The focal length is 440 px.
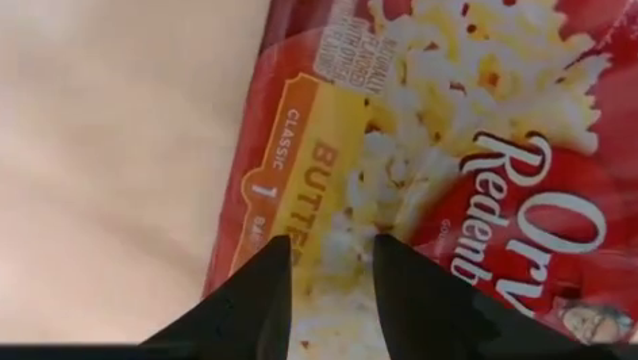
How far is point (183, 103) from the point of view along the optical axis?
0.114 m

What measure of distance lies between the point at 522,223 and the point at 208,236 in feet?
0.276

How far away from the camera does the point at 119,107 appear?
117mm

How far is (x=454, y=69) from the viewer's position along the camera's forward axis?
0.098m

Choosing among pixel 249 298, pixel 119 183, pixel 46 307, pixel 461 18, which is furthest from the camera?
pixel 46 307

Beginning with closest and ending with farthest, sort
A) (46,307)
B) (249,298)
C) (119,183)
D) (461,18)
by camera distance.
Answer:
1. (249,298)
2. (461,18)
3. (119,183)
4. (46,307)

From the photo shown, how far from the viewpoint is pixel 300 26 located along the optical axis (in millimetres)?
101

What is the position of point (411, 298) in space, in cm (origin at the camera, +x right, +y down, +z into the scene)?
(1.7, 2.1, 8.0)

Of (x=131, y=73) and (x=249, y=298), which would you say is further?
(x=131, y=73)

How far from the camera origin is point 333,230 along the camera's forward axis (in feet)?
0.375

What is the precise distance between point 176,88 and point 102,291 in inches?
3.04

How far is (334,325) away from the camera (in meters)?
0.123

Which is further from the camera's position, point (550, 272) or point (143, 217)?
point (143, 217)

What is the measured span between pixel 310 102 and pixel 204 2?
0.035 metres

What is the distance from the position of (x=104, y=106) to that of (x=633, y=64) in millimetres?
126

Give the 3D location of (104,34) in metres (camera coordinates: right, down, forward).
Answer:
(-0.056, -0.038, 0.110)

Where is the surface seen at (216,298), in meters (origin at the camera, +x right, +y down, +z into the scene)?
(-0.017, 0.019, 0.070)

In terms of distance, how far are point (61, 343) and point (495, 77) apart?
167 millimetres

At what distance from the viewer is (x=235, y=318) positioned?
63 millimetres

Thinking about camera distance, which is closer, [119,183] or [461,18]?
[461,18]

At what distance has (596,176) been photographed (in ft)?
0.323

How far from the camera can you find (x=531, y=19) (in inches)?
3.62
